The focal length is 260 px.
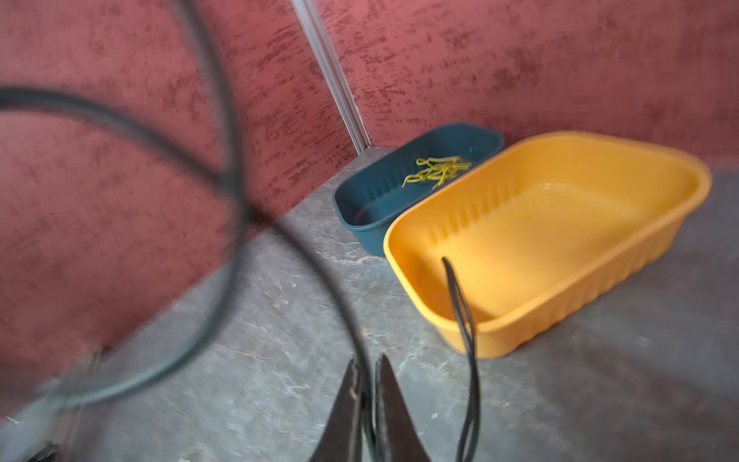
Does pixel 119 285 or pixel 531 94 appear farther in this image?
pixel 119 285

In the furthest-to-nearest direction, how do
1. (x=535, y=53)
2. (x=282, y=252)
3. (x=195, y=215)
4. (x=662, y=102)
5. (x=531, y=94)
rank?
(x=195, y=215) > (x=282, y=252) > (x=531, y=94) > (x=535, y=53) > (x=662, y=102)

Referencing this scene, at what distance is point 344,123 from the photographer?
0.725 meters

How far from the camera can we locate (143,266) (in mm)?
535

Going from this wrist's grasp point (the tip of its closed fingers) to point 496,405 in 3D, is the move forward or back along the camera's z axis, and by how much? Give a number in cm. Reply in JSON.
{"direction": "forward", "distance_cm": 10.2}

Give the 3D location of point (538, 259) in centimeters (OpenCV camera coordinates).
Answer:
(17.7, 3.4, 26.4)

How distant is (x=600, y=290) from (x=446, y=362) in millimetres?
136

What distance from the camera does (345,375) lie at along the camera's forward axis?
8.4cm

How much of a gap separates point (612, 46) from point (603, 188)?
0.147 m

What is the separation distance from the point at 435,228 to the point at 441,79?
286 mm

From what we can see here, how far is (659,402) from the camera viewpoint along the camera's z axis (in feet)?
0.540

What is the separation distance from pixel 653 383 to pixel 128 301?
0.771 meters

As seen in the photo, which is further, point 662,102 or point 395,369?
point 662,102

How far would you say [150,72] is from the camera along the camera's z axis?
474mm

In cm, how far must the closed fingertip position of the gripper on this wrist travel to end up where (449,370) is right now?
16.9

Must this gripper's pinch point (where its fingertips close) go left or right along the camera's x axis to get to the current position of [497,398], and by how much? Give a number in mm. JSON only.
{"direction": "right", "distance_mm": 103}

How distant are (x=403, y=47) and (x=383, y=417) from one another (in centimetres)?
54.6

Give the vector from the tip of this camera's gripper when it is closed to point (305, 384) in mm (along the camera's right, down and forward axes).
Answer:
(-63, 109, 181)

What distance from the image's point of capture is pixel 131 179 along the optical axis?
49.3cm

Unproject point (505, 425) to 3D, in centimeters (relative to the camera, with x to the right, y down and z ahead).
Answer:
(10.1, 13.6, 18.7)

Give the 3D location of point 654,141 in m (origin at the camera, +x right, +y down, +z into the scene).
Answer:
(0.340, -0.091, 0.304)

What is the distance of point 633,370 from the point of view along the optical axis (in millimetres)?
180

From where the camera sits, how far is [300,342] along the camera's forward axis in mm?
319

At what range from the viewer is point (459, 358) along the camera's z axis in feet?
0.760

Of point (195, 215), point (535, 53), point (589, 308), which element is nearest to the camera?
point (589, 308)

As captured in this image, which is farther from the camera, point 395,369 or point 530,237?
point 530,237

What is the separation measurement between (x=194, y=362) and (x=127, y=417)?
9.6 cm
